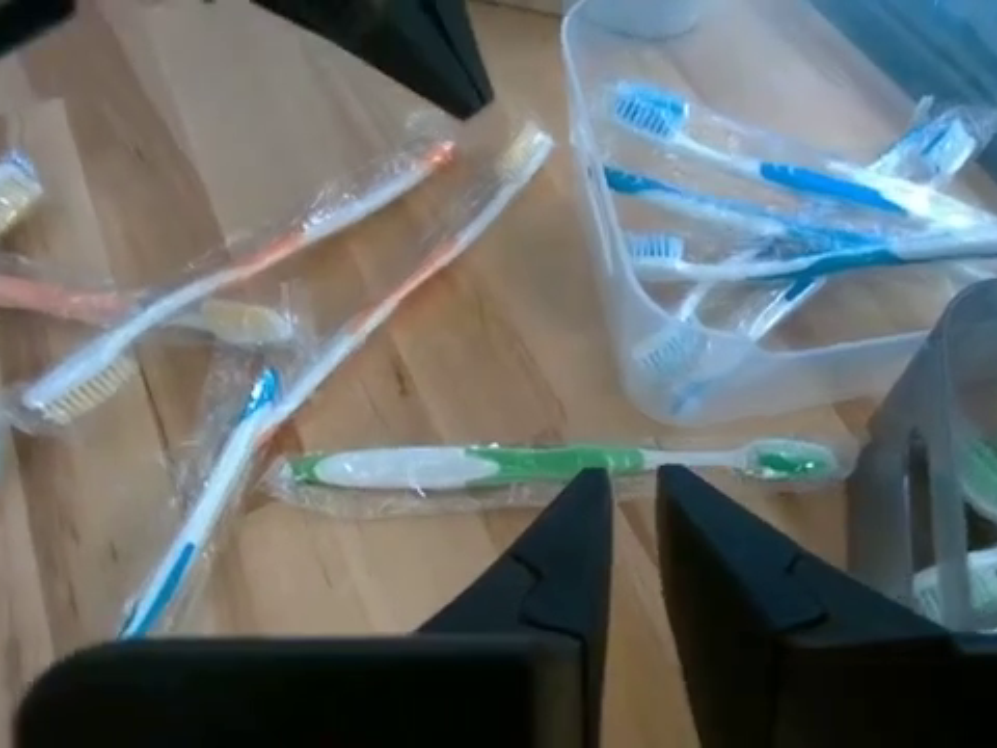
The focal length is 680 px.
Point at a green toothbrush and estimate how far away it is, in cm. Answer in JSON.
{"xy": [424, 468], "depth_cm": 22.9}
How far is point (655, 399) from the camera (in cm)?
24.3
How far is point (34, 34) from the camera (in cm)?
16.4
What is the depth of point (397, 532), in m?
0.224
